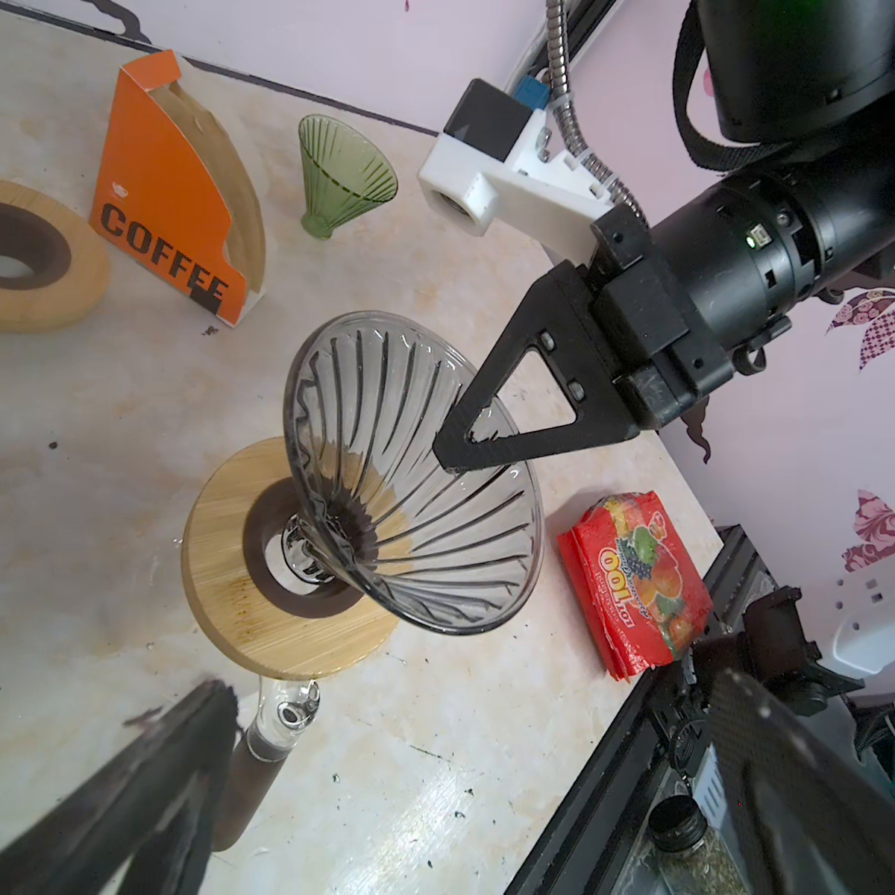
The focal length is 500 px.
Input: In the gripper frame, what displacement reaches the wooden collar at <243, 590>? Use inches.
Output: 3.4 in left, then 2.0 in down, then 3.4 in forward
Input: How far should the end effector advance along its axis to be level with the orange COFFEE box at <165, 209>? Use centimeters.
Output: 29.8 cm
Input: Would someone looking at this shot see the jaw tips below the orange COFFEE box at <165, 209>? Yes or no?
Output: Yes
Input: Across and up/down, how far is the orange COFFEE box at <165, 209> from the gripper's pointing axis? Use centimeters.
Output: 19.9 cm left, then 5.9 cm up
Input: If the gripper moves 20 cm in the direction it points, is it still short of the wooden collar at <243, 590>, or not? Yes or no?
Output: No
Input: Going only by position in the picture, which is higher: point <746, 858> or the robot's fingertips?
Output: The robot's fingertips
